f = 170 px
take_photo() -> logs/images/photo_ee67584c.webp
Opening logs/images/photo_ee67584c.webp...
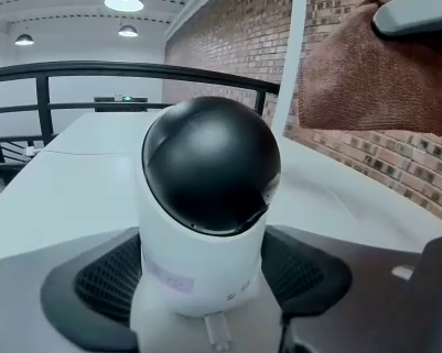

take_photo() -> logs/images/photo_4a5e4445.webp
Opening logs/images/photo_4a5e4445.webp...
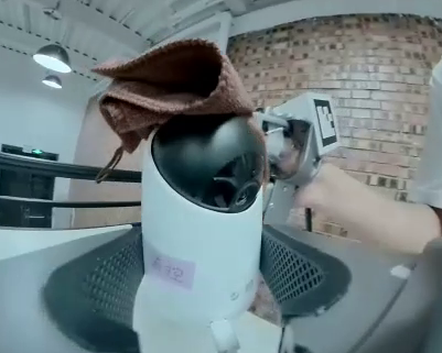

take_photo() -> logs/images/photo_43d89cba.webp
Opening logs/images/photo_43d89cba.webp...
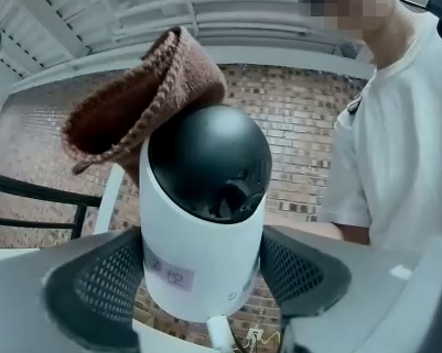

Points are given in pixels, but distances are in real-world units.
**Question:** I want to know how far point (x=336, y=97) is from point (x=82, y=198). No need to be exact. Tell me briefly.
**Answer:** Approximately 2.1 m.

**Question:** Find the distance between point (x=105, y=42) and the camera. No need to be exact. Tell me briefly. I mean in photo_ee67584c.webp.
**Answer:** Maybe 3.3 m.

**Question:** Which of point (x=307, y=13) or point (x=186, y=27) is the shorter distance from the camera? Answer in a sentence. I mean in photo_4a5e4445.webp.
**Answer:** That would be point (x=307, y=13).

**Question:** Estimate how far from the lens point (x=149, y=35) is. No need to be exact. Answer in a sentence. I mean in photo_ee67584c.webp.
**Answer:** It's roughly 3.8 m from the lens.

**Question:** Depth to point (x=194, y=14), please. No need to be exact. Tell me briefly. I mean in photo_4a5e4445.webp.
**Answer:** Looks like 1.3 m.

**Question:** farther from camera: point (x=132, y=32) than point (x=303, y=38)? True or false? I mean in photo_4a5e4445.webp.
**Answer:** true

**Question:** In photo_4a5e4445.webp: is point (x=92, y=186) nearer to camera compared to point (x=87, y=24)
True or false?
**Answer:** false

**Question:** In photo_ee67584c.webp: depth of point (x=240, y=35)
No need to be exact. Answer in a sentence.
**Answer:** Point (x=240, y=35) sits about 1.4 m away.

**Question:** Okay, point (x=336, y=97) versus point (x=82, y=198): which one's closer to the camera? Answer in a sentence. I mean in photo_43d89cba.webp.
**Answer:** Point (x=82, y=198) sits closer.

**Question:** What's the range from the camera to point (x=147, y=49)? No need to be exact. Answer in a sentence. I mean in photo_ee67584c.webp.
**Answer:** The depth is 4.1 m.

